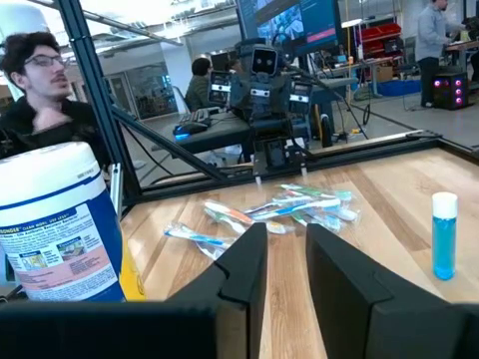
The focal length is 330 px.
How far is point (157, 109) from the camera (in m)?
4.84
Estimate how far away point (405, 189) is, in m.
0.56
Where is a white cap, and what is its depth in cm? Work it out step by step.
Position in the image: (445, 198)
Edge pixels: (445, 192), (445, 218)
Span in the image = 218 - 192 = 26 px
True span ≈ 2.6 cm
Depth = focal length × true span / span in the image = 330 × 2.6 / 26 = 33.0 cm
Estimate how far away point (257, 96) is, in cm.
56.2
